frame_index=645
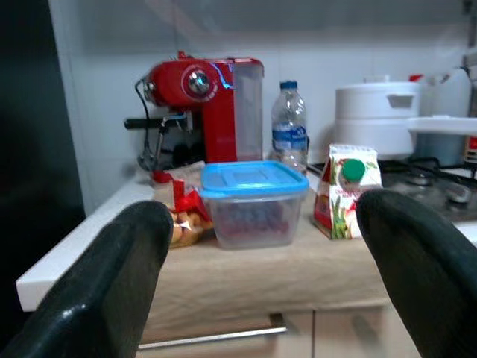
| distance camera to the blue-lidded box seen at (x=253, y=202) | 13.3 in |
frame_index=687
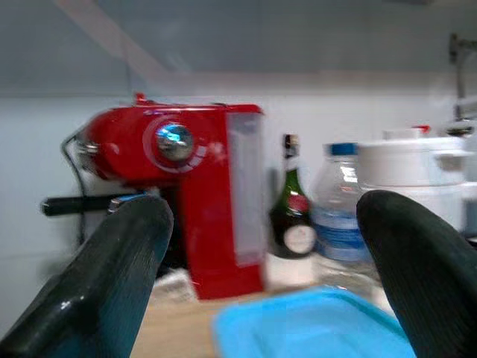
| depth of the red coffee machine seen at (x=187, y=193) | 15.8 in |
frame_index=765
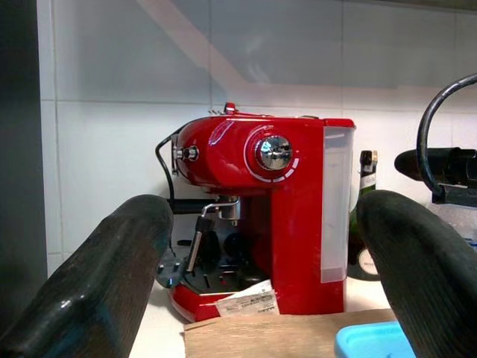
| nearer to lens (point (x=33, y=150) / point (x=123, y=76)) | Point (x=33, y=150) |
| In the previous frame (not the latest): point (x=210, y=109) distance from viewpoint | 16.2 in |
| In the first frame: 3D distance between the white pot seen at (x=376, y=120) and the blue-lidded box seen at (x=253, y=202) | 18.6 in |
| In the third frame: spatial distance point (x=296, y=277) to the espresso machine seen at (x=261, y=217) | 3.7 in |
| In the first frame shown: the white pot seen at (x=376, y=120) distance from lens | 26.6 in |
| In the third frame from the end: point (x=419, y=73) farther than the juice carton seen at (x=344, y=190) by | 21.6 in |
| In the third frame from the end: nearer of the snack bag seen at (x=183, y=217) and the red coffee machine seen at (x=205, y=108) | The snack bag |
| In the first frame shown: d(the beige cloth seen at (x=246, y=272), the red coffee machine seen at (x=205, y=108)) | 15.9 in |
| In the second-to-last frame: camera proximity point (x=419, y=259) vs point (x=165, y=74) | Point (x=419, y=259) |
